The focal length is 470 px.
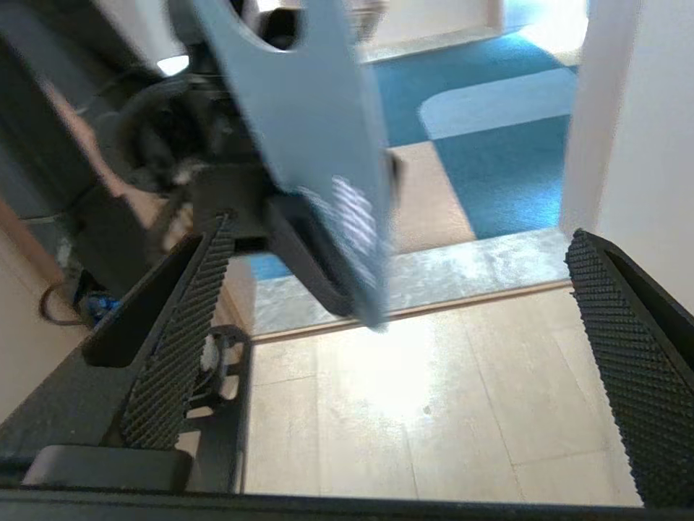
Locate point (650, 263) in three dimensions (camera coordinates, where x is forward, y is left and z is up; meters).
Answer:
(0.674, -0.448, -0.004)

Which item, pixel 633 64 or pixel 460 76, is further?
pixel 460 76

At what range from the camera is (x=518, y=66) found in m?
2.297

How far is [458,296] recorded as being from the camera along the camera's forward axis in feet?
4.085

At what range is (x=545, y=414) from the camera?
0.971 meters

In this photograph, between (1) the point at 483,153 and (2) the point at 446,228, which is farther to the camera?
(1) the point at 483,153

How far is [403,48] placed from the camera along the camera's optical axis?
2.800 metres

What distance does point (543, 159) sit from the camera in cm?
165.9

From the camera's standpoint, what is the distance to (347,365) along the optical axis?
1164 millimetres

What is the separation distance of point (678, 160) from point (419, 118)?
63.88 inches

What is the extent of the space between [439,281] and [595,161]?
1.606 feet

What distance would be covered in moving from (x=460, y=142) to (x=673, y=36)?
128.5cm

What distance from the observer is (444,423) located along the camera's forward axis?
39.60 inches

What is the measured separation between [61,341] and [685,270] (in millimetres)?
1062

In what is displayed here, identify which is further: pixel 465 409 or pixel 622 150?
pixel 465 409

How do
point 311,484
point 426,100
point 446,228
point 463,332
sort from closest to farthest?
point 311,484, point 463,332, point 446,228, point 426,100

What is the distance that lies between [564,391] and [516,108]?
1.373 m

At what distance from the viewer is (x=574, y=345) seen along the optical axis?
3.529ft

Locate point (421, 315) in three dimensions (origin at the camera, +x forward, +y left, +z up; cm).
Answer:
(123.6, -19.8, -14.5)

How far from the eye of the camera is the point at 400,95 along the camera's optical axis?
2.358 metres

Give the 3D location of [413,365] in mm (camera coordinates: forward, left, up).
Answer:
(1131, -161, -254)

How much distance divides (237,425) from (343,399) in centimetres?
63.6

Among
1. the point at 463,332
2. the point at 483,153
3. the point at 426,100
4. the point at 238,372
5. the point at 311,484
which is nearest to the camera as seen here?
the point at 238,372
